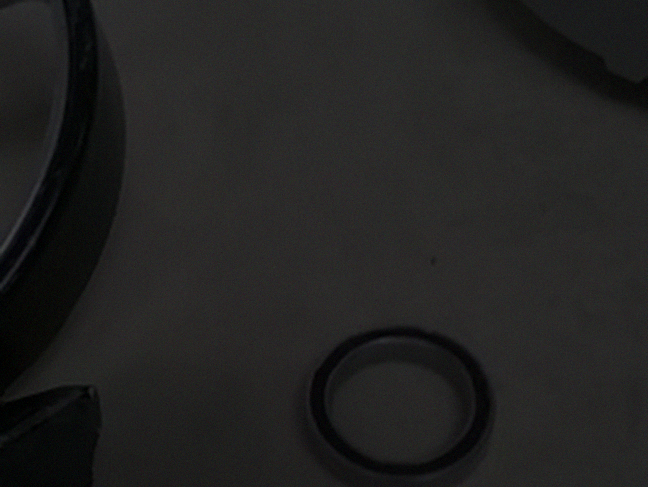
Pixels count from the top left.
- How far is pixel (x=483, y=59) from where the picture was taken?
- 14 cm
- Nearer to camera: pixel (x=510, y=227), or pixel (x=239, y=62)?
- Pixel (x=510, y=227)
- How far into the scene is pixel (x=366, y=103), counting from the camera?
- 14 cm
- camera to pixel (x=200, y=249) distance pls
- 12 cm
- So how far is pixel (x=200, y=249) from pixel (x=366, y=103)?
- 3 cm
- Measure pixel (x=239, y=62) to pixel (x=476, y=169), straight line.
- 4 cm
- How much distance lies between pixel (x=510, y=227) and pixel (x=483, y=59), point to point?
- 3 cm
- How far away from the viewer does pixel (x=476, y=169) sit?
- 13 cm
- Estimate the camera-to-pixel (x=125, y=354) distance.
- 11 cm
